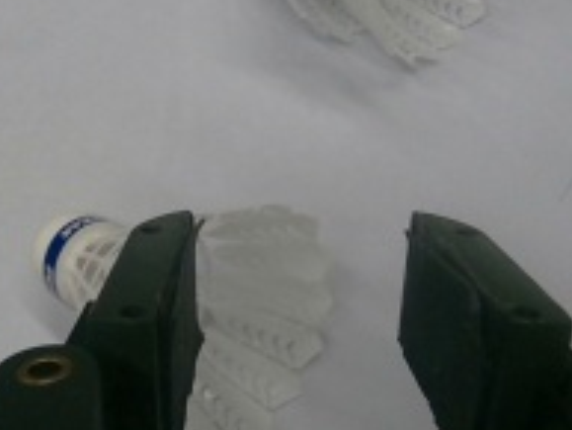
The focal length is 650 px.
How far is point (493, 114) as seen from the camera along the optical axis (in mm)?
200

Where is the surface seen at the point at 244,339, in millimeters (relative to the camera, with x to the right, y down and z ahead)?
(-11, 33, 171)

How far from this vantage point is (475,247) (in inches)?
3.69

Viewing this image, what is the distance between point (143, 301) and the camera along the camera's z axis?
0.078 meters

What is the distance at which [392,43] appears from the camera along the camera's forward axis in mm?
215

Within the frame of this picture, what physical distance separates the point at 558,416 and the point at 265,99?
161mm

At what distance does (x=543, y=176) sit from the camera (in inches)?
7.32

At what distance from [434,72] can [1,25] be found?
0.173 metres

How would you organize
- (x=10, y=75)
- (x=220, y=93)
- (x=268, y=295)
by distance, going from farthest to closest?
(x=10, y=75) > (x=220, y=93) > (x=268, y=295)

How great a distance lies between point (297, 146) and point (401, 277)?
0.181ft

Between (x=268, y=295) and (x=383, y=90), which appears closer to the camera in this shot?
(x=268, y=295)

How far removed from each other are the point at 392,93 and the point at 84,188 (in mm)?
104

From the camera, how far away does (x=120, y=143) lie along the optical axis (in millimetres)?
216

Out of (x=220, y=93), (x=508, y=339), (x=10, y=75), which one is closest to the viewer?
(x=508, y=339)

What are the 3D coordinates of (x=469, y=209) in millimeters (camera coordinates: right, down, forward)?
(51, -1, 184)

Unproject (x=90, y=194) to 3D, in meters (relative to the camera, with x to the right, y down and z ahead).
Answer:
(-0.064, -0.007, 0.207)

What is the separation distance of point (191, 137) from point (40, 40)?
0.087 m

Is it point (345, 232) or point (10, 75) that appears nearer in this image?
point (345, 232)

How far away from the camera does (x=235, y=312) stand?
174 mm

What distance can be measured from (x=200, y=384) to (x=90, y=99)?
11.7 centimetres

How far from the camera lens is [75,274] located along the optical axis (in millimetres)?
159

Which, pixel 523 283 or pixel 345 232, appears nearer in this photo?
pixel 523 283

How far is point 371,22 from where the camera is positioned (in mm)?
217
